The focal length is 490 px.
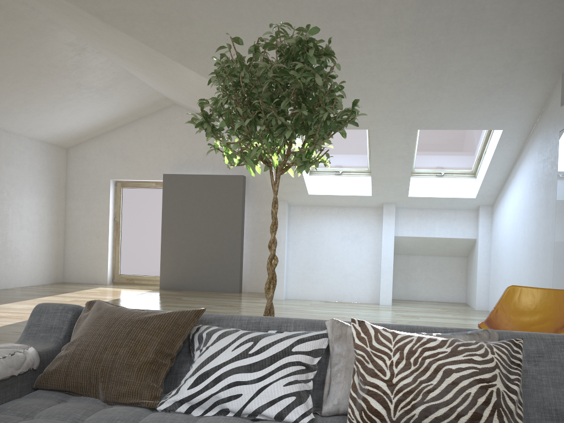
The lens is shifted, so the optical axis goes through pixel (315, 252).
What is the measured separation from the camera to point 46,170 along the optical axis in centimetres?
953

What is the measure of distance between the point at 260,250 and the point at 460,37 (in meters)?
5.79

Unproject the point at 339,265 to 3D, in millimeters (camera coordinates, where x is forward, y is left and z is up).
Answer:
(8495, -412, -228)

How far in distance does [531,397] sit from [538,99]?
4.72 m

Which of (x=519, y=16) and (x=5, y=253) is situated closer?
(x=519, y=16)

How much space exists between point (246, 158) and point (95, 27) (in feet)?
14.4

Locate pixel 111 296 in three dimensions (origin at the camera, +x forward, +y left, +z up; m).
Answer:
(8.12, 3.40, -0.73)

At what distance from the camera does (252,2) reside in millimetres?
4569

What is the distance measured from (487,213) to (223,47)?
21.4ft

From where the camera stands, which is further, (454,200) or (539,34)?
(454,200)

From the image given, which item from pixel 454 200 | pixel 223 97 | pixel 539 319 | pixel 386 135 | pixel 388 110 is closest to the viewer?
pixel 223 97

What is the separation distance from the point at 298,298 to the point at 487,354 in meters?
7.17

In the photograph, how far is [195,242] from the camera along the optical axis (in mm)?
9419

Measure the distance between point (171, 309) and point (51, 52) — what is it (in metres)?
3.93

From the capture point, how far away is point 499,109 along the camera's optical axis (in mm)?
5698

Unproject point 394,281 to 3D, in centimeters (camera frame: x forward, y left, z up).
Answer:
(919, -148, -56)

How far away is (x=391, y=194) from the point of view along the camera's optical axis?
791cm

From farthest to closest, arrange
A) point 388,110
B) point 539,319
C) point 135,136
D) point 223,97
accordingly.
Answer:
point 135,136 → point 388,110 → point 539,319 → point 223,97

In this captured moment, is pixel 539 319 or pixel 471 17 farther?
pixel 471 17

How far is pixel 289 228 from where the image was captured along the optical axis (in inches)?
339

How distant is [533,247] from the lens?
229 inches

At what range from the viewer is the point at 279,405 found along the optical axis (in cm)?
157

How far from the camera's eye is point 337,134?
7.12 m
